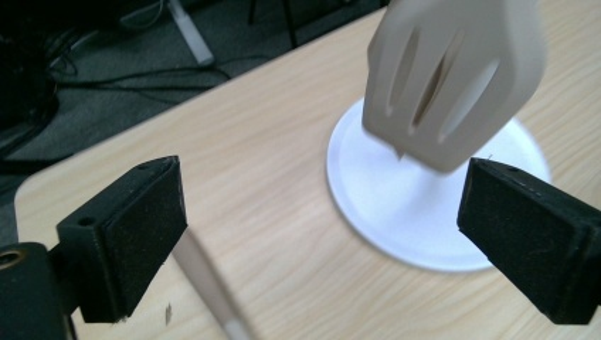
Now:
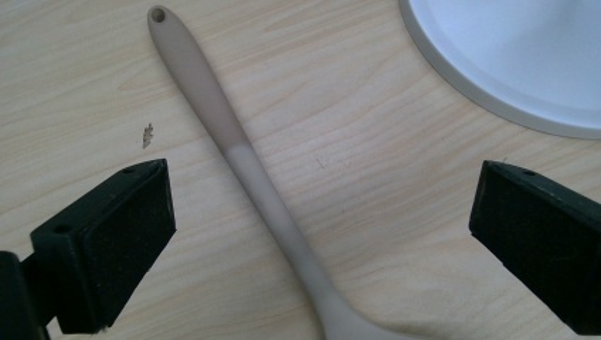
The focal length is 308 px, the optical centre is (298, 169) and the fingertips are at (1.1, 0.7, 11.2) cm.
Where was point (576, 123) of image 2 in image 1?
[449, 267]
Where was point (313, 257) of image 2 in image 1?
out of view
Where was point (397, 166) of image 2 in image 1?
[339, 313]
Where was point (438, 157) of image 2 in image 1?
[366, 302]
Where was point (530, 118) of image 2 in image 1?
[421, 266]
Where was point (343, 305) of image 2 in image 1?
out of view
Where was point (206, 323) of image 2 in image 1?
out of view
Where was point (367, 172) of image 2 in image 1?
[320, 321]
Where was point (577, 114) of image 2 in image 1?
[449, 260]
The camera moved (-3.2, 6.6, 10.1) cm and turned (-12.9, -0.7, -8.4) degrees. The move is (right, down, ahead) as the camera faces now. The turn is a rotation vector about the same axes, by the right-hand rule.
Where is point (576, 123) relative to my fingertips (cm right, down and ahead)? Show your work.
Same point in image 1: (449, 267)
Lens distortion: small
Corrected for the turn = (449, 267) rotated by (12.9, 0.7, 8.4) degrees = (435, 215)
Shift in x = 435 − 576 = -141 px
Pixels from centre = 435 − 298 = 137 px
Depth = (focal length × move right − pixels from centre × move ahead) ÷ shift = (308 × (-3.2) − 137 × 10.1) ÷ (-141) = (-985.6 − 1383.7) ÷ (-141) = -2369.3 ÷ (-141) = 16.8 cm
Right of the camera = (x − centre x) × depth ÷ focal length = (576 − 298) × 16.8 ÷ 308 = 15.2 cm
Down from the camera = (y − centre y) × depth ÷ focal length = (123 − 169) × 16.8 ÷ 308 = -2.5 cm
From the fingertips = (right, down, depth) − fingertips = (15.2, -2.5, 16.8) − (1.1, 0.7, 11.2) = (14.1, -3.2, 5.6) cm
Between the fingers? no
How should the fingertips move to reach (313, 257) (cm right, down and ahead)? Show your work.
Same point in image 1: out of view, so can't triangulate
Depth ≈ 14.8 cm
Right of the camera = (x − centre x) × depth ÷ focal length = (313 − 298) × 14.8 ÷ 308 = 0.7 cm
Down from the camera = (y − centre y) × depth ÷ focal length = (257 − 169) × 14.8 ÷ 308 = 4.2 cm
From the fingertips = (right, down, depth) − fingertips = (0.7, 4.2, 14.8) − (1.1, 0.7, 11.2) = (-0.4, 3.5, 3.6) cm
Between the fingers? no
